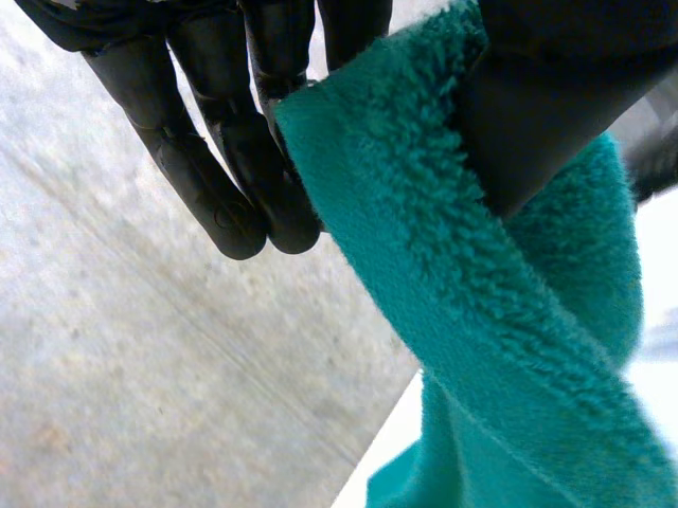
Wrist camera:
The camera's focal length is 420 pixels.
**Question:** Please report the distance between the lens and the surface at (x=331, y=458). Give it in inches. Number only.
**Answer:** 27.7

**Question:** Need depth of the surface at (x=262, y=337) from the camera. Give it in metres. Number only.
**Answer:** 0.704

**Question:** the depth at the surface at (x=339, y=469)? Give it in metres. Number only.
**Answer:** 0.706

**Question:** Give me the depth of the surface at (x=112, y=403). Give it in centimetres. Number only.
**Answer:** 60.0

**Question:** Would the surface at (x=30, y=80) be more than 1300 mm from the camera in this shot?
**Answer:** No

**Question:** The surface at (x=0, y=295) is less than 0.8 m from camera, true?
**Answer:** Yes

